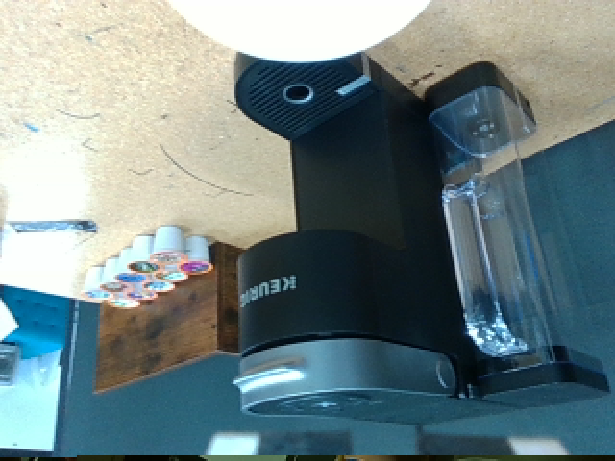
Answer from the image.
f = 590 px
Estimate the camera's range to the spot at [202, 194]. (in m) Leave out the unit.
0.767

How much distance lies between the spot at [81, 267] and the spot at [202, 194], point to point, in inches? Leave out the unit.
12.7

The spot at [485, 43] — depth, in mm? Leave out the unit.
544

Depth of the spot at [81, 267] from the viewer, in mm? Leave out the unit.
962

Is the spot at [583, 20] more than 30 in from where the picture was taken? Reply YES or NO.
NO.

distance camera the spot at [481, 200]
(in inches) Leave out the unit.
19.2

